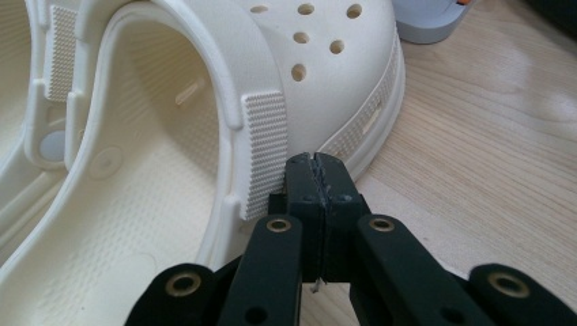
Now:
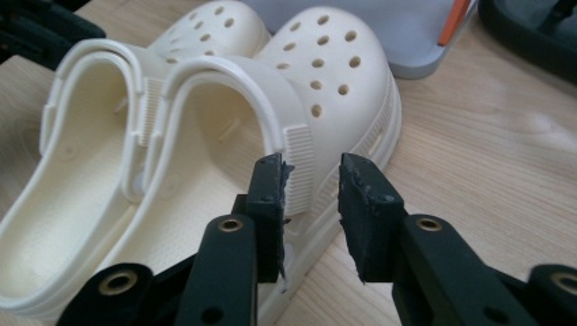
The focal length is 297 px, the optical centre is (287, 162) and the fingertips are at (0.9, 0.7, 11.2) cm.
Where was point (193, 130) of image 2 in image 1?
[134, 89]
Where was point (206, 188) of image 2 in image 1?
[157, 165]
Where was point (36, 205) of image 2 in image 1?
out of view
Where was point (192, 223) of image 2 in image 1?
[137, 209]
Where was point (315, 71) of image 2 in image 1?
[301, 18]
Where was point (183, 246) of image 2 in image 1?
[124, 237]
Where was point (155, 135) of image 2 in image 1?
[75, 93]
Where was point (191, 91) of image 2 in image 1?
[122, 32]
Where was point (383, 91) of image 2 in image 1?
[387, 53]
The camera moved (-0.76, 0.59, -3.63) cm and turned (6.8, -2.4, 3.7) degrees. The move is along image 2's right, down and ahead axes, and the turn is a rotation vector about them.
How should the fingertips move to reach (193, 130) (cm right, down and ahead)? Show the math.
Match in image 1: (134, 89)
Lens distortion: small
With the camera's turn undone = (134, 89) rotated by (-6.8, 2.4, -3.7) degrees = (149, 136)
Shift in x = 149 - 193 = -44 px
Pixels from centre = 149 - 287 = -138 px
Depth = (focal length * move right - pixels from centre * move ahead) / shift = (297 * (-0.76) - (-138) * (-3.63)) / (-44) = (-225.72 - 500.94) / (-44) = -726.66 / (-44) = 16.5 cm
Right of the camera = (x - centre x) * depth / focal length = (193 - 287) * 16.5 / 297 = -5.2 cm
Down from the camera = (y - centre y) * depth / focal length = (130 - 162) * 16.5 / 297 = -1.8 cm
Offset = (right, down, depth) - fingertips = (-5.2, -1.8, 16.5) - (0.9, 0.7, 11.2) = (-6.1, -2.5, 5.3) cm
Would the fingertips close on that exact spot? no
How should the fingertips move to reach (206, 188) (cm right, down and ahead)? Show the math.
Match in image 1: (157, 165)
Lens distortion: small
With the camera's turn undone = (157, 165) rotated by (-6.8, 2.4, -3.7) degrees = (172, 208)
Shift in x = 172 - 206 = -34 px
Pixels from centre = 172 - 287 = -115 px
Depth = (focal length * move right - pixels from centre * move ahead) / shift = (297 * (-0.76) - (-115) * (-3.63)) / (-34) = (-225.72 - 417.45) / (-34) = -643.17 / (-34) = 18.9 cm
Right of the camera = (x - centre x) * depth / focal length = (206 - 287) * 18.9 / 297 = -5.2 cm
Down from the camera = (y - centre y) * depth / focal length = (188 - 162) * 18.9 / 297 = 1.7 cm
Offset = (right, down, depth) - fingertips = (-5.2, 1.7, 18.9) - (0.9, 0.7, 11.2) = (-6.1, 1.0, 7.7) cm
Would the fingertips close on that exact spot? no
